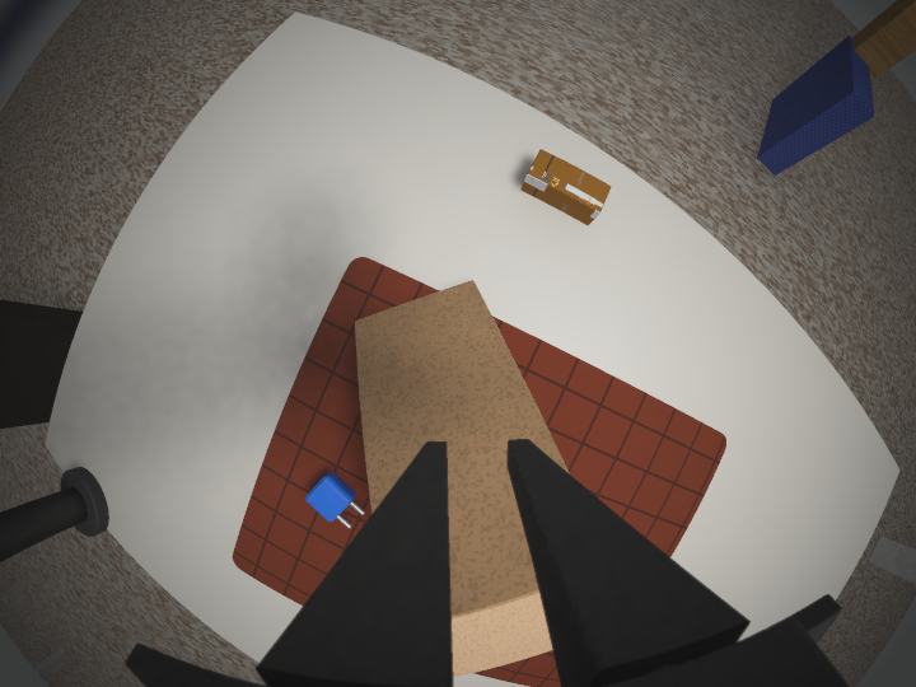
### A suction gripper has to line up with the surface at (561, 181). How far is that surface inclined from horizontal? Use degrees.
0

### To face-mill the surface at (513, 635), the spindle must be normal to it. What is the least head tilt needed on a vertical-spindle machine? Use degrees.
0

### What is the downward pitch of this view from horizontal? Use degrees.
88

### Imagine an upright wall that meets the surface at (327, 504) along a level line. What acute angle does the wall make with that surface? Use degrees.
90

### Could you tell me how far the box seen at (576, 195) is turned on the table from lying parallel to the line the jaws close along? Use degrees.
28

